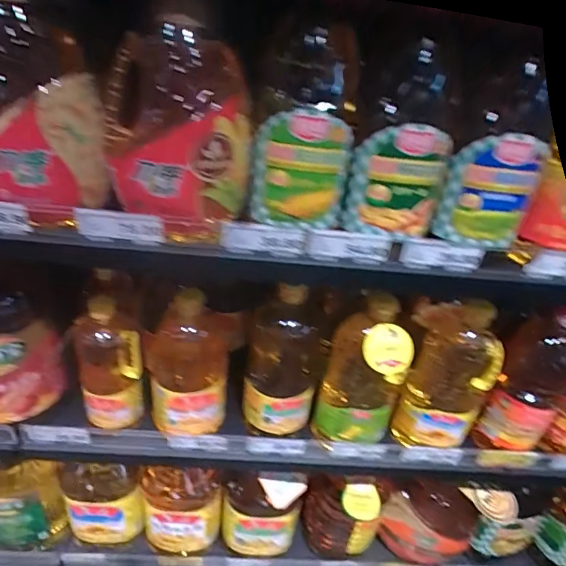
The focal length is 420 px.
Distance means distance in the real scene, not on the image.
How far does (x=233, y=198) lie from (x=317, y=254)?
11.3 cm

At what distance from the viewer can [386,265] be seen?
0.497 metres

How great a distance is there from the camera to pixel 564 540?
2.927 ft

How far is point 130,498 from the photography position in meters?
0.812

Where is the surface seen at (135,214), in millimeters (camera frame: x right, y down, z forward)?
(-158, -73, 453)

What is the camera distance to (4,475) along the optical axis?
79.4cm

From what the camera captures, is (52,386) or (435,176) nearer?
(435,176)

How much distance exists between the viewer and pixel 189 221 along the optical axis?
18.34 inches

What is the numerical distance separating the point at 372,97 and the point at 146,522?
0.834 m

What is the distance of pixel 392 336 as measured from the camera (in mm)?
586

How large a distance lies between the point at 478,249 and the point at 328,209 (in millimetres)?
178

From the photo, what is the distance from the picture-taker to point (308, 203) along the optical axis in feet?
1.537

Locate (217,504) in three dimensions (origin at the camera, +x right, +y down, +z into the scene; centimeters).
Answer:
(-12.7, 42.7, 81.9)

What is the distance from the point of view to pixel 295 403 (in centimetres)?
66.0

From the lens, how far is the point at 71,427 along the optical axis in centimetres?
65.1

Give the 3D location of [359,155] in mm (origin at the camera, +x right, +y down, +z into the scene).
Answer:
(80, -134, 444)

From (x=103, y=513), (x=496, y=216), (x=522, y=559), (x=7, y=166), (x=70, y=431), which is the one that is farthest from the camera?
(x=522, y=559)

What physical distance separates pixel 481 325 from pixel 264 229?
351mm

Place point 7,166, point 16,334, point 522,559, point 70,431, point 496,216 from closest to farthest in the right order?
1. point 7,166
2. point 496,216
3. point 16,334
4. point 70,431
5. point 522,559

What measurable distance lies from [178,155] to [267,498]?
62.6 cm

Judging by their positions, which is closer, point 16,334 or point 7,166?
point 7,166

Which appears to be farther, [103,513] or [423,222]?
[103,513]

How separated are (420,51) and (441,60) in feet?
0.142
